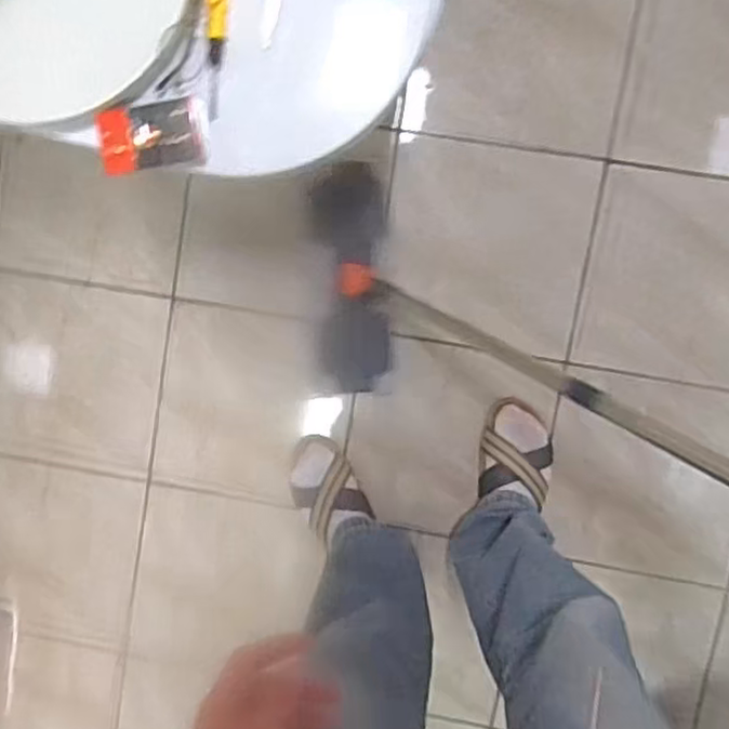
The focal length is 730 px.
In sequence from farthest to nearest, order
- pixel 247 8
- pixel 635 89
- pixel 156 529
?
pixel 156 529, pixel 635 89, pixel 247 8

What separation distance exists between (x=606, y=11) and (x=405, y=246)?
1.397 feet

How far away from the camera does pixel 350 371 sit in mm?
1116

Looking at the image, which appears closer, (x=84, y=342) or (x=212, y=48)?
(x=212, y=48)

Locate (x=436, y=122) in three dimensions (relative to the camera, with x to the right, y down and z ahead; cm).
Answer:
(10.3, -35.1, 105.6)

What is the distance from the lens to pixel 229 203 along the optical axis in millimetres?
1060

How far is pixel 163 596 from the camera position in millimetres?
1187

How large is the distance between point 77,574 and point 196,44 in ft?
2.932

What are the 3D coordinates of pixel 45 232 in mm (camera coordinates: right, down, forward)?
(-492, -204, 1081)

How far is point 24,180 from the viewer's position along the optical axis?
1.058 m

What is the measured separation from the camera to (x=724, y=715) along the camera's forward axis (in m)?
1.243

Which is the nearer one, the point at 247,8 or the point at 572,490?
the point at 247,8

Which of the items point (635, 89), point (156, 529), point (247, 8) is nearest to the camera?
point (247, 8)

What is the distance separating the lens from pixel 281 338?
3.641ft

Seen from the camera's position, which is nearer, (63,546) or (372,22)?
(372,22)

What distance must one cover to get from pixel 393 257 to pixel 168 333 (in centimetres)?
36.5

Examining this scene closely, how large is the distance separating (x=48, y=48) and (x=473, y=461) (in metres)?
0.826

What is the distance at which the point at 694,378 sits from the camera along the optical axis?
3.796 ft

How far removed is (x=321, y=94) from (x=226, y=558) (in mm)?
794

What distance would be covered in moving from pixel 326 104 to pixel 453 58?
0.459 meters

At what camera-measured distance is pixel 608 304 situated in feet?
3.698

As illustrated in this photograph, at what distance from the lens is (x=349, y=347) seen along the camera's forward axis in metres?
1.103

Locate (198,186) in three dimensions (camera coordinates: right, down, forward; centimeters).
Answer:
(-24.6, -26.4, 105.5)
